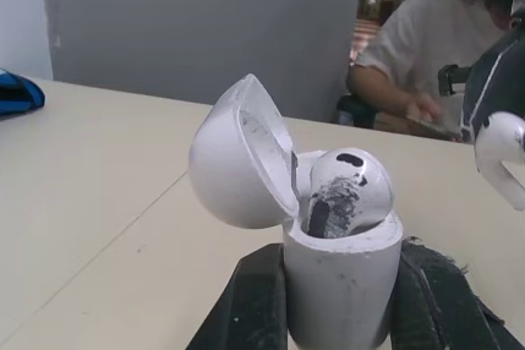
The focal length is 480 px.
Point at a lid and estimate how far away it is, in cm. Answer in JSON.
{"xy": [241, 156], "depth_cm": 7.2}
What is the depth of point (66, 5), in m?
0.78
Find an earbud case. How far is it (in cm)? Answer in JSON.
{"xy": [250, 179], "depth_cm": 7.3}
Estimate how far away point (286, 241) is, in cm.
7.8
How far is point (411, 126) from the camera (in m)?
0.94
